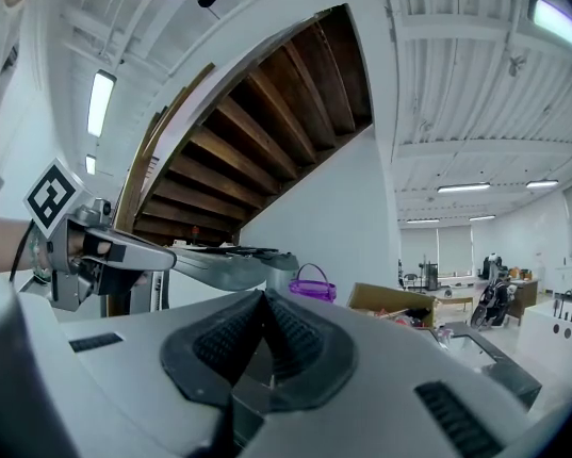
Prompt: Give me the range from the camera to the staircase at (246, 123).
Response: 99 centimetres.

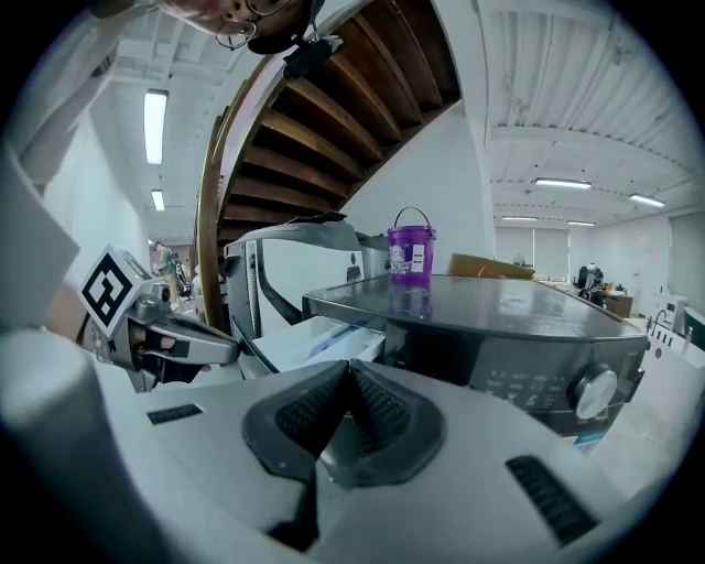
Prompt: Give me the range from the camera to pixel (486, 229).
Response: 123 centimetres.

